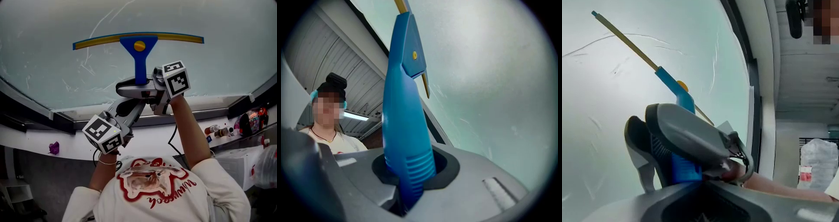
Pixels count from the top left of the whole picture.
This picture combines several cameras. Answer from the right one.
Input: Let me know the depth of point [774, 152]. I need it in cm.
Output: I'd say 151.3cm.
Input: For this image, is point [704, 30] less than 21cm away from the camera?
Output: no
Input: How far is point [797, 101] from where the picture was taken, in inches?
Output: 86.6in from the camera.
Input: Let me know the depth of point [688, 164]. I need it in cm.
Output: I'd estimate 8.5cm.
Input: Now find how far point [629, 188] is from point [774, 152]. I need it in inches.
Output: They're about 80.3in apart.
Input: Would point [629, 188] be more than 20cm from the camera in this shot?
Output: no
